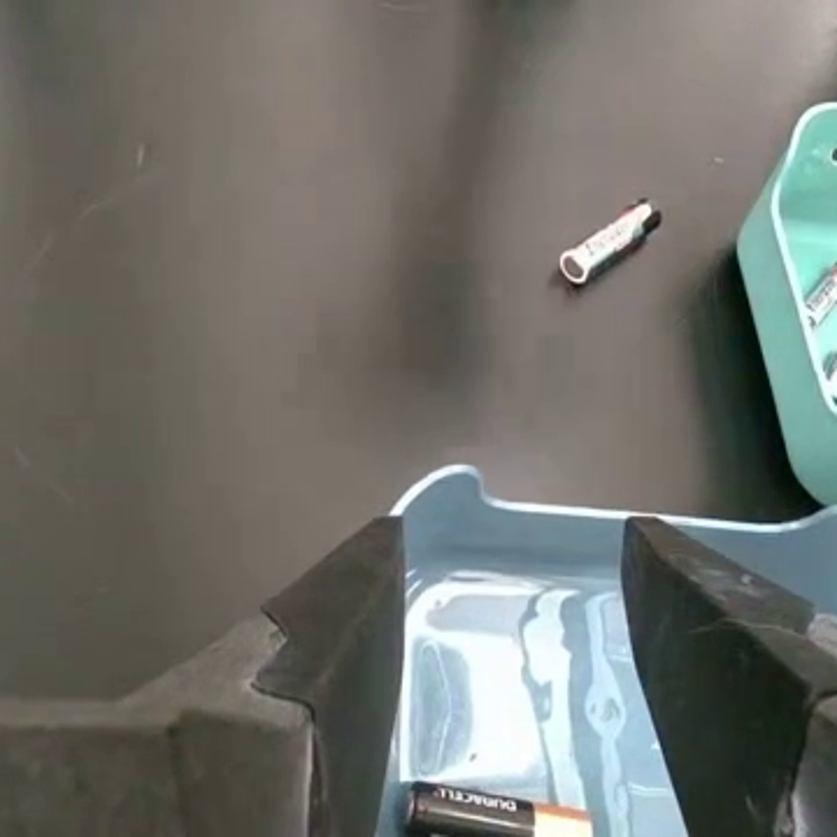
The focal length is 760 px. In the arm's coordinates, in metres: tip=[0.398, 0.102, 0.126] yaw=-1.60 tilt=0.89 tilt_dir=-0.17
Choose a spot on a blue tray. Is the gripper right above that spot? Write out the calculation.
Blue tray: pixel (580, 654)
Going straight down, the gripper lands at: (393, 695)
Offset right in the image ≈ 0.055 m
Offset up in the image ≈ 0.013 m
Image right, in the arm's axes = (cos(yaw), sin(yaw)) = (cos(-1.60), sin(-1.60)) = (-0.029, -1.000)
Image up, in the arm's axes = (-sin(yaw), cos(yaw)) = (1.000, -0.029)
Move = offset right × image right + offset up × image up = 0.055 × (-0.029, -1.000) + 0.013 × (1.000, -0.029) = (0.011, -0.055) m
Target = tip + move = (0.398, 0.102) + (0.011, -0.055) = (0.409, 0.047) m
Distance to move = √(0.011² + (-0.055)²) = 0.056 m
Lined up (within 0.02 m)? 0.056 ≥ 0.02, so no
